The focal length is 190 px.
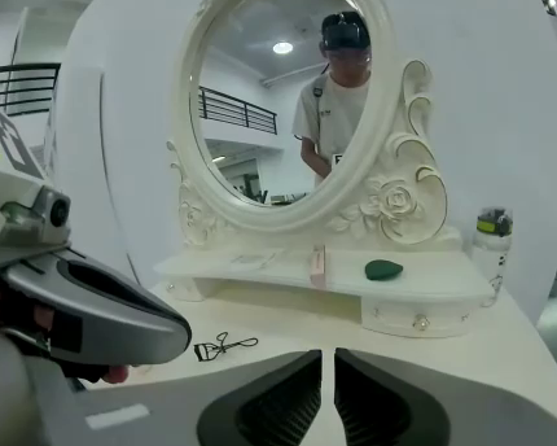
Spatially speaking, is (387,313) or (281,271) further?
(281,271)

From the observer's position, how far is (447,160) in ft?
0.763

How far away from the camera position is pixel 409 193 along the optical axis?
0.853ft

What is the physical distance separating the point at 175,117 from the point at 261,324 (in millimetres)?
556

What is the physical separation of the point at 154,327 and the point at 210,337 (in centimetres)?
28.6

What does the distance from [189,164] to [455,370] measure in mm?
664

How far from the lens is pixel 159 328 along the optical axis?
0.094 meters

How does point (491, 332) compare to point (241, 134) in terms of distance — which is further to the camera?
point (241, 134)

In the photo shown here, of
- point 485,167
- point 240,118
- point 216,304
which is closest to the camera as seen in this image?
point 485,167

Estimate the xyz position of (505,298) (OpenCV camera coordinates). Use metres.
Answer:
(0.414, 0.128, 0.188)

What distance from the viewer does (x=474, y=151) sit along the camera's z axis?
210 millimetres

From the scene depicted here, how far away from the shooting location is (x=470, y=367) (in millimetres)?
122

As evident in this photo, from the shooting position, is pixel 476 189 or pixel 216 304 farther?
pixel 216 304

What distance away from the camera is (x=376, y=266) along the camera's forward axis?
249mm

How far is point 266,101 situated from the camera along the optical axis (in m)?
5.344

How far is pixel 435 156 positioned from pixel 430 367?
12.25 inches

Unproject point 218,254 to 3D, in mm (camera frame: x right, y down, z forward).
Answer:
(-153, 77, 495)

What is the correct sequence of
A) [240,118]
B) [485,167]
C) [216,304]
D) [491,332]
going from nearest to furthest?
[491,332]
[485,167]
[216,304]
[240,118]

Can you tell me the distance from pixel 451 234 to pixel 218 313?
0.486 m

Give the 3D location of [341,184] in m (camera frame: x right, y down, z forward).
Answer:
(0.105, -0.068, 0.323)

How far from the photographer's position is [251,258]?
1.358 ft

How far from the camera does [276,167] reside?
5.988 metres

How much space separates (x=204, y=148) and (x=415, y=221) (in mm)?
530
